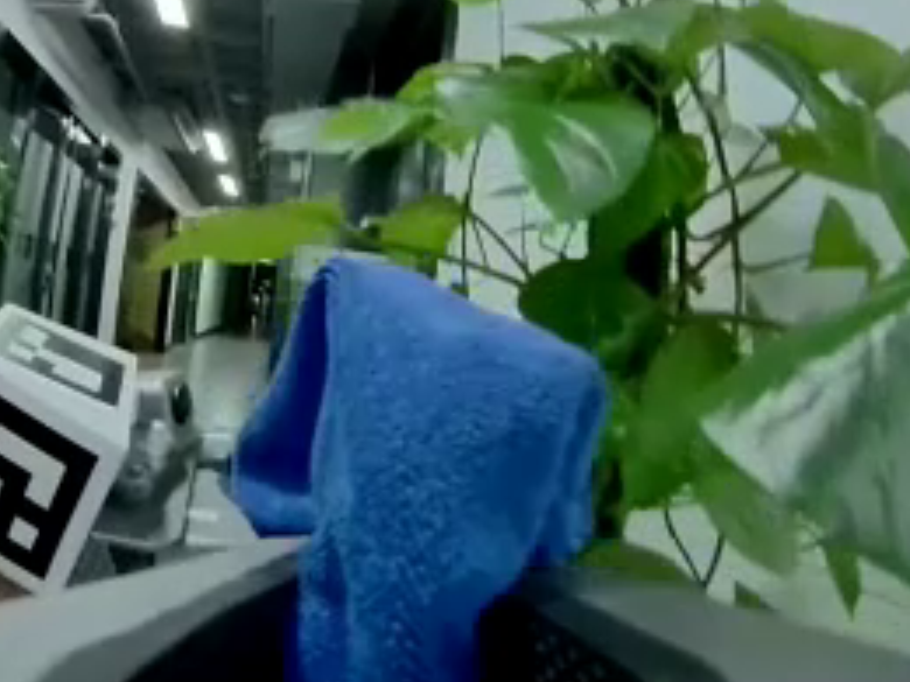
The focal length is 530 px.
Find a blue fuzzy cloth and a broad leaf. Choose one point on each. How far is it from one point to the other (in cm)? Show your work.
Blue fuzzy cloth: at (421, 431), depth ≈ 8.5 cm
Broad leaf: at (250, 232), depth ≈ 45.8 cm
Difference across the image ≈ 15.7 cm
Depth difference = 45.8 − 8.5 = 37.3 cm
Straight-line distance = √(difference across the image² + depth difference²) = √(15.7² + 37.3²) = 40.5 cm
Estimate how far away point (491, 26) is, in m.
1.740
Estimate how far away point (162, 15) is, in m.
3.348
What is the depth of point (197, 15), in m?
3.549
